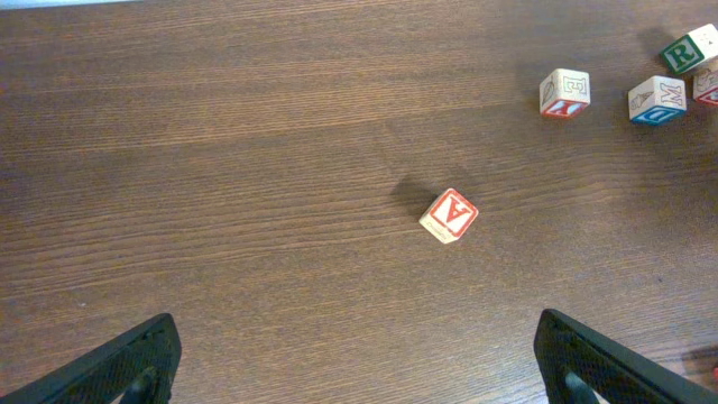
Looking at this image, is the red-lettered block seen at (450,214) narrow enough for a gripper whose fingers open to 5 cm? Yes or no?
Yes.
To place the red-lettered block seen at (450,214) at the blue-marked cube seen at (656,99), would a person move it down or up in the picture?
Up.
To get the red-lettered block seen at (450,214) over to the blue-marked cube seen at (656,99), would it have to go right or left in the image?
Right.
